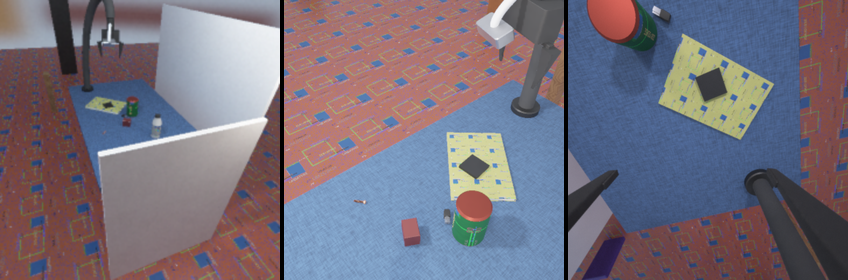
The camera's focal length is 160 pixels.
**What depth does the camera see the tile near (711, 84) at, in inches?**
13.9 inches

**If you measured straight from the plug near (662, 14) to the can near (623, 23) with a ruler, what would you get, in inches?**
4.3 inches

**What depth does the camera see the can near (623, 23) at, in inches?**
9.0 inches

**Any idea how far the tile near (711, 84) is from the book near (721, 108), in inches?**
2.4 inches

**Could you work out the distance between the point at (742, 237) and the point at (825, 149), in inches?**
42.7 inches

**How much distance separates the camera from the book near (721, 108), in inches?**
15.1 inches

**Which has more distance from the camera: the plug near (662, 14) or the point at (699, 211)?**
the point at (699, 211)

